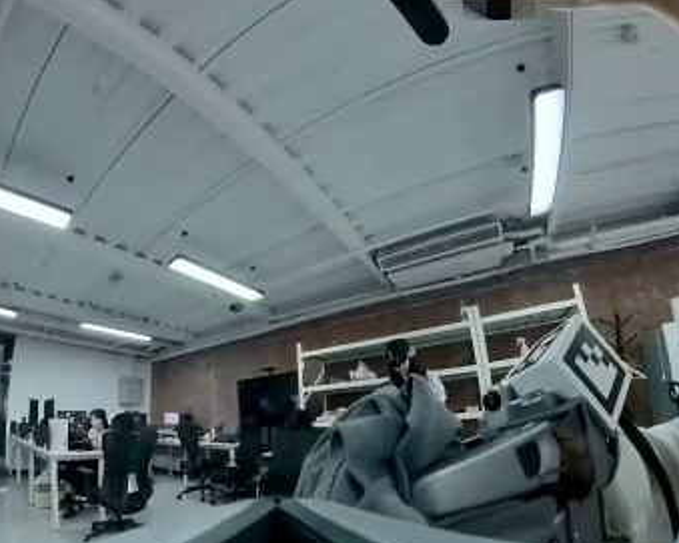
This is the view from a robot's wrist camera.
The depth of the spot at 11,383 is 122.1 in.
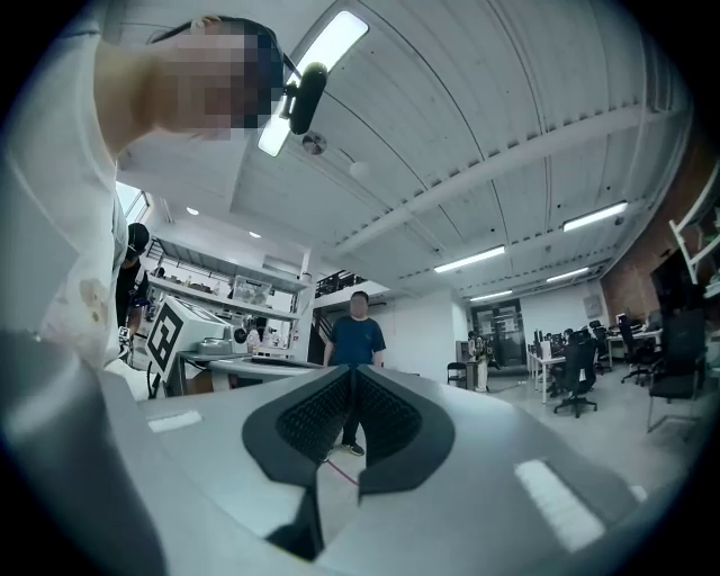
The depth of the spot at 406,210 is 77.0 in.
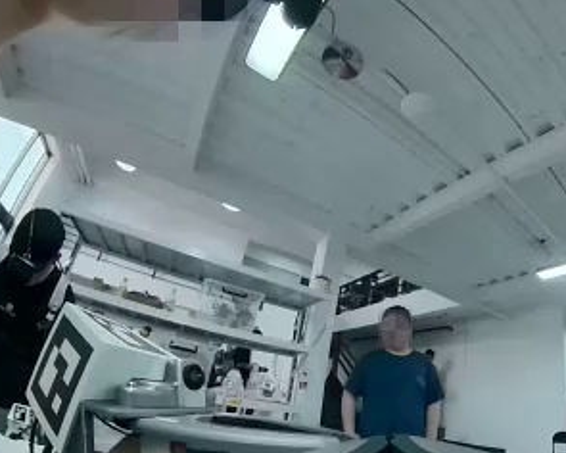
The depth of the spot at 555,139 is 53.5 in.
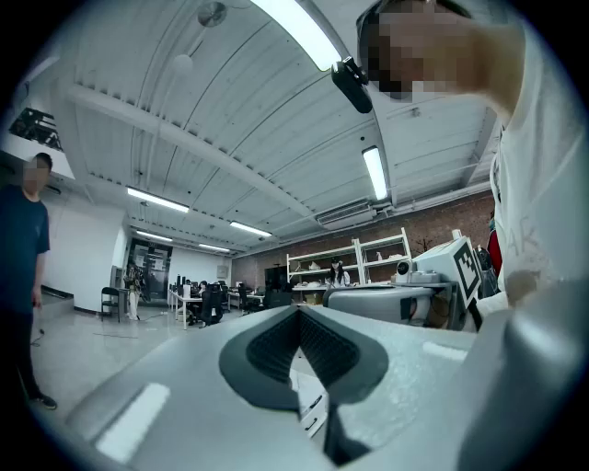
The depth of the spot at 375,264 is 104.2 in.
